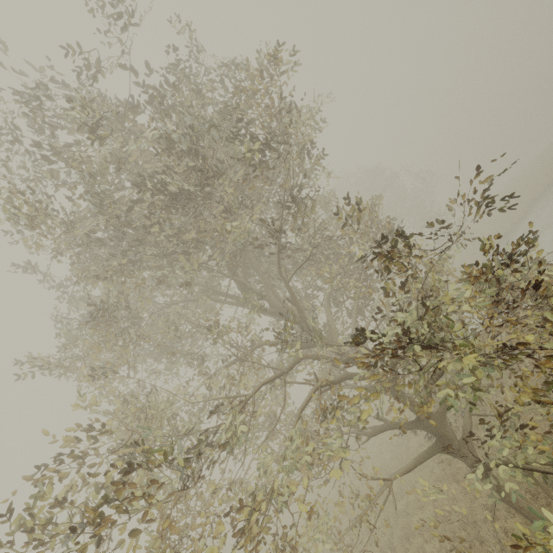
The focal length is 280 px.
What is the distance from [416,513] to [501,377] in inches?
386

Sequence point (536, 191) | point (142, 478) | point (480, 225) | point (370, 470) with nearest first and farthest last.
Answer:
1. point (142, 478)
2. point (370, 470)
3. point (536, 191)
4. point (480, 225)

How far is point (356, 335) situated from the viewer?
3393 mm

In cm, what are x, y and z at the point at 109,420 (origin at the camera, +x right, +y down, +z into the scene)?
(-268, 231, 443)

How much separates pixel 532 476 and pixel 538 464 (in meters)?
0.22

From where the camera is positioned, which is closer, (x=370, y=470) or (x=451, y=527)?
(x=451, y=527)

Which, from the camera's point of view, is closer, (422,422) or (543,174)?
(422,422)

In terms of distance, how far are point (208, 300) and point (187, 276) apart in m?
1.63

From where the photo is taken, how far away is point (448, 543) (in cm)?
807

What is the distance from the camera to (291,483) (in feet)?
13.6

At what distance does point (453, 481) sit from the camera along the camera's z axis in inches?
378

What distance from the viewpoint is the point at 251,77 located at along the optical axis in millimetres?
5336

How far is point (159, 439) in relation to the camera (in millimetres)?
2633

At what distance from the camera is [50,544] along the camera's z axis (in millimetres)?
3305

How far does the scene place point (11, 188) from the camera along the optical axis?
4266 mm

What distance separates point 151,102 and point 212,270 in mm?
3878

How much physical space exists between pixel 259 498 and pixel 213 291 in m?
5.29

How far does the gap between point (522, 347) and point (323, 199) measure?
8.18m

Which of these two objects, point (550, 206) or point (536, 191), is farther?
point (536, 191)

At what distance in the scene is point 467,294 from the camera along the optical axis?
3.76 metres

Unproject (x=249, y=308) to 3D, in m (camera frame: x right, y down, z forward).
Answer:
(-0.78, 0.90, 7.92)

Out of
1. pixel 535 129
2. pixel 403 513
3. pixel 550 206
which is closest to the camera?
pixel 403 513

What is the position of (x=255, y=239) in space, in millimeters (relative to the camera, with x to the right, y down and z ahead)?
(-461, -801, 6027)
